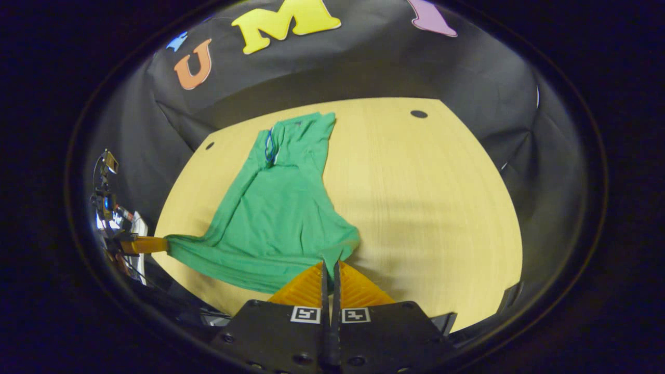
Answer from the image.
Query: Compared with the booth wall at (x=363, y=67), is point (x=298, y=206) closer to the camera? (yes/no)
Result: Yes.
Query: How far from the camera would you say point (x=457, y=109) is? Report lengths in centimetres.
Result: Approx. 41.2 centimetres.
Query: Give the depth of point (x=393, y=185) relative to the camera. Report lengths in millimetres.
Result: Approx. 287 millimetres.
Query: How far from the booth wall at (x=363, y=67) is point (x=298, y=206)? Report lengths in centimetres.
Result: Approx. 50.6 centimetres.
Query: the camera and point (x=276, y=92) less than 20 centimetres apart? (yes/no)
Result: No.
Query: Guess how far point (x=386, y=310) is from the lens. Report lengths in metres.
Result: Approx. 0.060 metres.
